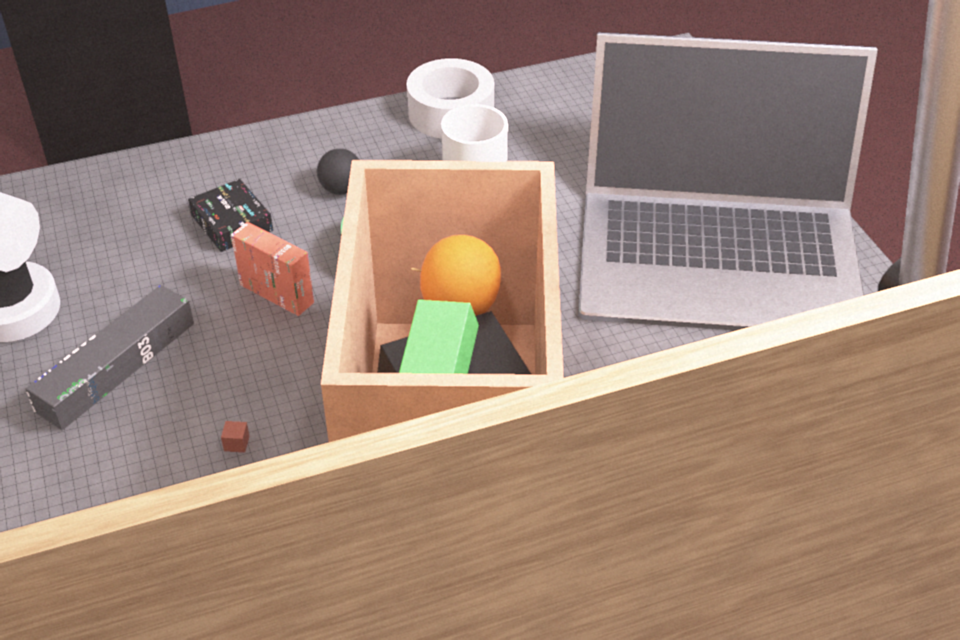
Which is nearest the camera out of the surface at column 445, row 233 and the ball near column 336, row 170?
Options: the ball near column 336, row 170 | the surface at column 445, row 233

the surface at column 445, row 233

Let me know the depth of the surface at column 651, row 319.
Options: 1.38m | 2.90m | 6.09m | 12.76m

1.38m

Compared with the cube near column 235, row 436, is the box near column 228, row 212 closer to the camera?
Options: No | Yes

No

what's the real distance the laptop near column 721, row 180 to the box near column 228, row 212
Options: 0.59m | 0.93m | 0.38m

0.59m

Would you say the surface at column 649, row 42 or the surface at column 400, row 78 is farther from the camera?
Options: the surface at column 400, row 78 | the surface at column 649, row 42

the surface at column 400, row 78

I want to know how far the surface at column 481, row 138 is from the camera.
Options: 0.90m | 1.56m | 0.30m | 0.52m

1.56m

What depth would a depth sensor at the camera report for the laptop near column 721, row 180?
Options: 1.51m | 2.73m

1.51m

